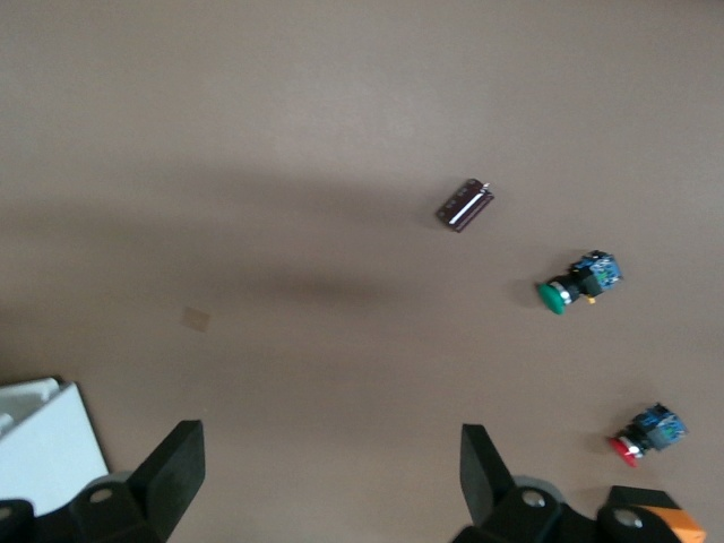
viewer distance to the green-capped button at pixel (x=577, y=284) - 46.6 centimetres
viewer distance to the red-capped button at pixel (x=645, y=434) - 52.1 centimetres
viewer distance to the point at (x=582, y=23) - 41.8 centimetres
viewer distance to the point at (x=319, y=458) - 54.4 centimetres
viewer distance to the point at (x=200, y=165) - 44.6 centimetres
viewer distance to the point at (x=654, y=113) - 44.1 centimetres
